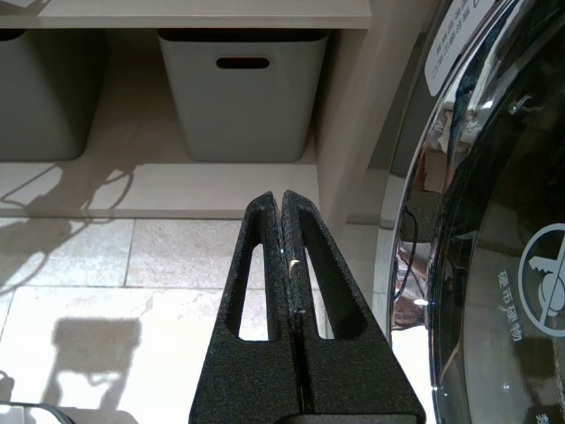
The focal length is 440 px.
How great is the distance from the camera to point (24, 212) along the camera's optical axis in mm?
820

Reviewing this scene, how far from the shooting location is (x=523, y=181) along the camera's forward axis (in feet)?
0.81

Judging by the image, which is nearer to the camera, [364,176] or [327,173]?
[364,176]

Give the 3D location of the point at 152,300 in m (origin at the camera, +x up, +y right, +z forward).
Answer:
(-0.161, -0.236, 0.776)

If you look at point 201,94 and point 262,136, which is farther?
point 262,136

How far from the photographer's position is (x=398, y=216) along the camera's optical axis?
35.8 centimetres

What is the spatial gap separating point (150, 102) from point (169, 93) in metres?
0.05

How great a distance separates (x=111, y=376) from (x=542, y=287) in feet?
2.21

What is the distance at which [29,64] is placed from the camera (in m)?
0.65

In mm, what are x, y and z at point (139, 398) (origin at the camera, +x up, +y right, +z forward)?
(-304, -233, 687)

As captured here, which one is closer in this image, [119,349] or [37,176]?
[119,349]

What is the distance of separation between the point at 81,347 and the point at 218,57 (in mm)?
531

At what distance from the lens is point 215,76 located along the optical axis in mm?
684

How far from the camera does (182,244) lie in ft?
2.75

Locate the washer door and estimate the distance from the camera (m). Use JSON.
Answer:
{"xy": [553, 212], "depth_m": 0.222}

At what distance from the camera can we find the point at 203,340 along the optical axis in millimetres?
750

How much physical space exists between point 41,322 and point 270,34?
0.62m

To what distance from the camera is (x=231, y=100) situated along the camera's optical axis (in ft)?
2.40
